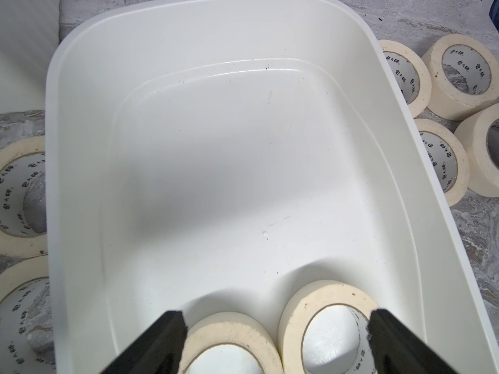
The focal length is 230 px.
In the photo, the shallow off-white plastic storage box located at (241, 175) is found to the left of the gripper.
Only counting the approach direction, the shallow off-white plastic storage box located at (241, 175) is forward of the fingertip plane by 20.6 centimeters.
